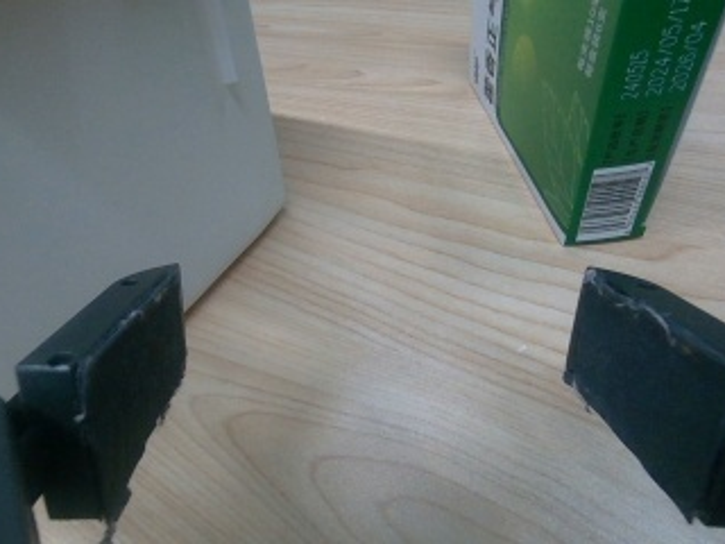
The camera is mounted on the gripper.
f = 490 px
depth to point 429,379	15.0 cm
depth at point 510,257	18.4 cm
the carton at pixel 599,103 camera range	14.5 cm
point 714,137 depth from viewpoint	22.6 cm
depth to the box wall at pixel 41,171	11.0 cm
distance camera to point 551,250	18.5 cm
